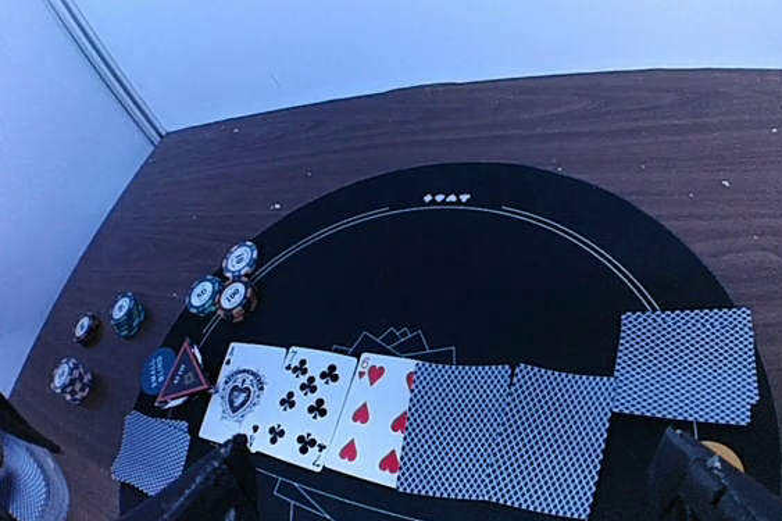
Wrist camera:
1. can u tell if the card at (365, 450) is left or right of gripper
Left
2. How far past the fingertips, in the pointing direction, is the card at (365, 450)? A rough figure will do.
5 inches
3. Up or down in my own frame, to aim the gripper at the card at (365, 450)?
Down
